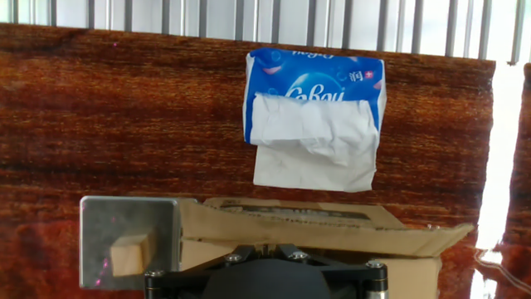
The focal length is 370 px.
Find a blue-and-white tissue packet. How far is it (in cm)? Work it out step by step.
Location: (316, 98)
Edge pixels: (243, 115), (380, 125)
Apparent span = sqrt((380 - 243)^2 + (125 - 115)^2) = 137 px
Actual span: about 14.2 cm
Distance = focal length * actual span / apparent span = 370 * 14.2 / 137 = 38.4 cm
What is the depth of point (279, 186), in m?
0.44
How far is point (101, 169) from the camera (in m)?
0.43
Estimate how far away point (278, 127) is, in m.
0.39
